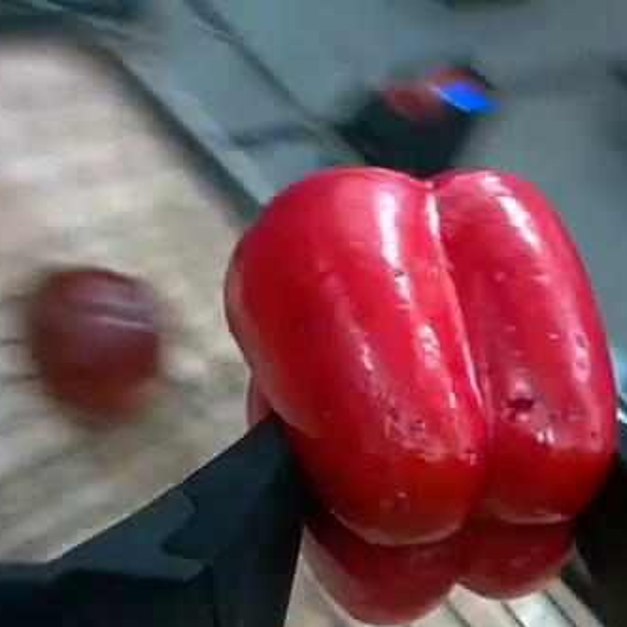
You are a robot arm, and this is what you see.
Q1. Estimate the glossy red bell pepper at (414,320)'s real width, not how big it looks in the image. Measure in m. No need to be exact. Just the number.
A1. 0.05

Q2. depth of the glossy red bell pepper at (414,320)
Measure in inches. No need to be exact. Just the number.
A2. 3

